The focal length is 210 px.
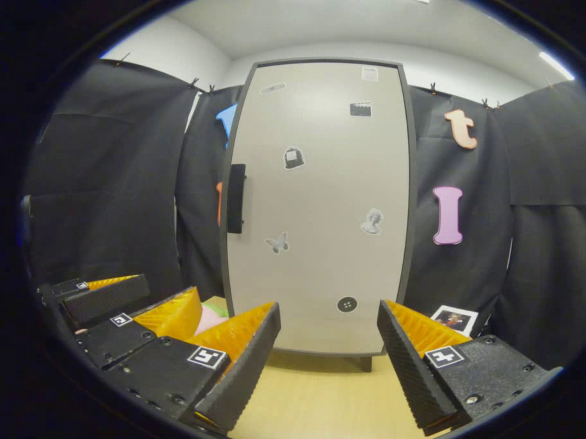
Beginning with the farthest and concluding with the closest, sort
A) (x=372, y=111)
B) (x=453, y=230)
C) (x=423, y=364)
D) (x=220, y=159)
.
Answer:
(x=220, y=159) → (x=453, y=230) → (x=372, y=111) → (x=423, y=364)

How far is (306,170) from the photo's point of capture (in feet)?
1.110

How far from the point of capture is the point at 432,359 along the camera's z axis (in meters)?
0.050

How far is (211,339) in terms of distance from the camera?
87 mm

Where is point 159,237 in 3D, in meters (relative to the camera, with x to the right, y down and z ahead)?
(-0.687, 0.092, 0.894)

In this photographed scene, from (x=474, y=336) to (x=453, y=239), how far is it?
598mm

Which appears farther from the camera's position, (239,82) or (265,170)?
(239,82)

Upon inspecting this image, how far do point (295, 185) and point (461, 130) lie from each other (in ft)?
2.968

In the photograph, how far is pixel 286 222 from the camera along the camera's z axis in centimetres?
35.0

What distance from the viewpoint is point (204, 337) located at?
8.8cm

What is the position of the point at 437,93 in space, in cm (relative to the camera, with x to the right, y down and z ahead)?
(70.4, -77.2, 68.0)

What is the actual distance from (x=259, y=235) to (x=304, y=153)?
0.593ft

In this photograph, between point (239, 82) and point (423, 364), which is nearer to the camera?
point (423, 364)

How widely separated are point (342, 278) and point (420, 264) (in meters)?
0.542

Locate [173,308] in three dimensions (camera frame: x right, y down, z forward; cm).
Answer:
(-8.0, 6.3, 10.6)

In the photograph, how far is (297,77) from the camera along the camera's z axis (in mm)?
346

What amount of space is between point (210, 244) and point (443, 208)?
103.8 cm

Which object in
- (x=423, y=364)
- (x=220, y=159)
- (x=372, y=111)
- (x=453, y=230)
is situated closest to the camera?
(x=423, y=364)

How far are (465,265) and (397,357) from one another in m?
0.826

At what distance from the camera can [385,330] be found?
0.362 ft

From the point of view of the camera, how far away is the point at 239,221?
376 millimetres

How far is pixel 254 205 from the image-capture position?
36.8 centimetres

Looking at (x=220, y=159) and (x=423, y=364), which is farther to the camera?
(x=220, y=159)
